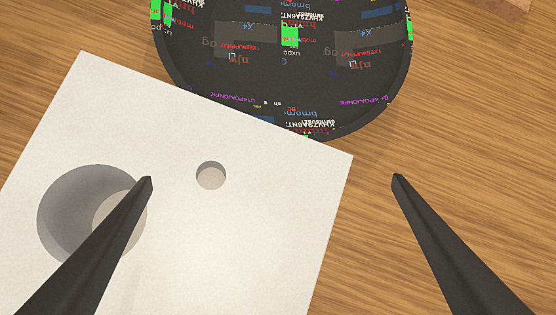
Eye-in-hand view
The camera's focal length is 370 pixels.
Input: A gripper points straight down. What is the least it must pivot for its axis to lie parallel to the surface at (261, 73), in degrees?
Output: 90 deg
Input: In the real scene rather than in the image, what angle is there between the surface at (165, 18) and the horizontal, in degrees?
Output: 46 deg
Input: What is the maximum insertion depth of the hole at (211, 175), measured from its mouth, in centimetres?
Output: 1 centimetre
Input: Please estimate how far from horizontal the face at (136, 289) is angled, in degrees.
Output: 0 deg
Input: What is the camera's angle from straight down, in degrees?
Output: 17 deg
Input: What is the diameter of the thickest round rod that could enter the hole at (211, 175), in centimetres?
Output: 1 centimetre
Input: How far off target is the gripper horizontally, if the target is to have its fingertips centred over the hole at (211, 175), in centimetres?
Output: 2 centimetres
